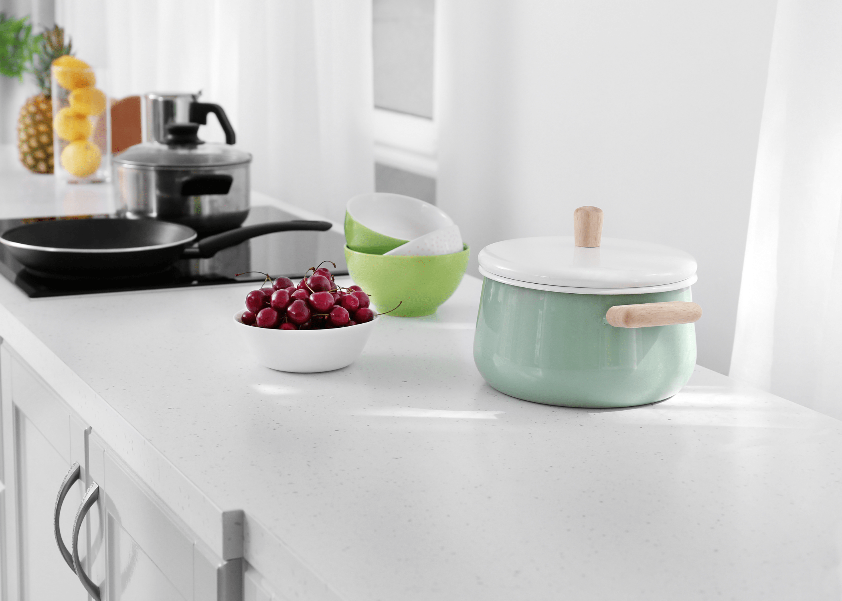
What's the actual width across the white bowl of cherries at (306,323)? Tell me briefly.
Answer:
Just about 0.15 meters.
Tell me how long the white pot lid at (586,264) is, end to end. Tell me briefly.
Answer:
It's about 0.21 meters long.
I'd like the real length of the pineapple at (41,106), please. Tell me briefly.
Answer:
Estimated 0.30 meters.
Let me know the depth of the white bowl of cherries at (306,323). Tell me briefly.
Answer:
Looks like 1.38 meters.
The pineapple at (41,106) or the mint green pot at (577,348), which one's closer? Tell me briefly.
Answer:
Going with the mint green pot.
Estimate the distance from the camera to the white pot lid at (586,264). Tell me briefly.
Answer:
It's roughly 1.28 meters from the lens.
